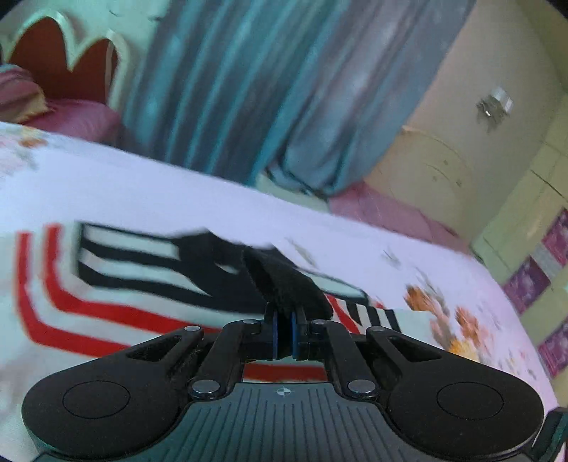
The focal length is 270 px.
Is the bed at pixel column 142, row 185 nearer than 20 cm to the camera or not? (Y/N) Answer: N
Roughly how far is the bed at pixel column 142, row 185 from the point at column 391, row 72 in the actual scene (cm)? Just the number. Answer: 140.5
distance from camera to the point at column 140, row 391 (cm)? Just the number. Answer: 5.3
